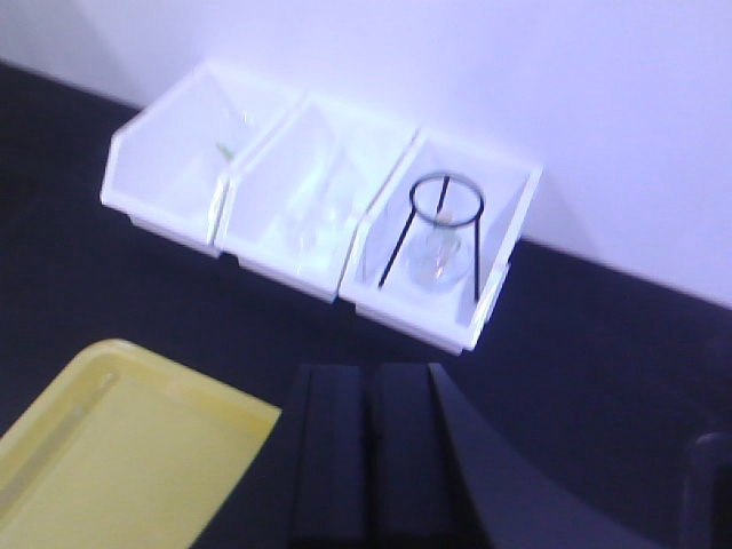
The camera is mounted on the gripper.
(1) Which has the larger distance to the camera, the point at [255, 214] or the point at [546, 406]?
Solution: The point at [255, 214].
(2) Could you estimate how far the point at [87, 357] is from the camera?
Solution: 564 millimeters.
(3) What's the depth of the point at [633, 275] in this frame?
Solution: 716 millimeters.
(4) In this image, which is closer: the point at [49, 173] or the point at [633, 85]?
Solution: The point at [633, 85].
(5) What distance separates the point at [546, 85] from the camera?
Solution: 599 millimeters.
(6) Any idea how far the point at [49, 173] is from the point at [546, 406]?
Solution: 709 millimeters.
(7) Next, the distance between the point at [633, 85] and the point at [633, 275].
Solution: 256 millimeters.
